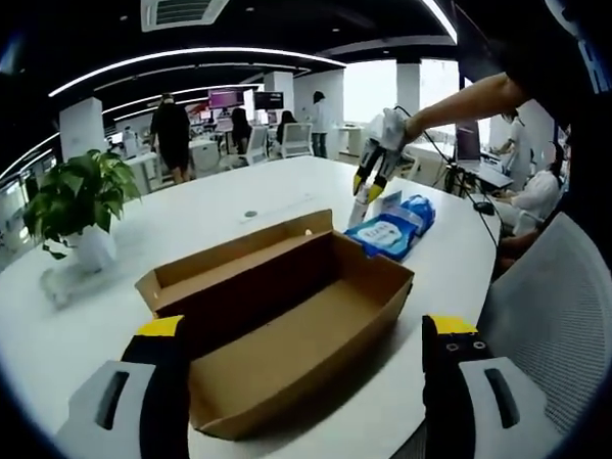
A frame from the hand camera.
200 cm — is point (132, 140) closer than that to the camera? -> no
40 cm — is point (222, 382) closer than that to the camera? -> yes
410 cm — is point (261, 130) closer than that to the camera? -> yes
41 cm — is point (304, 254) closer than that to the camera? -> yes
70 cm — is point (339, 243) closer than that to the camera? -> yes
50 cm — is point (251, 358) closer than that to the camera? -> yes
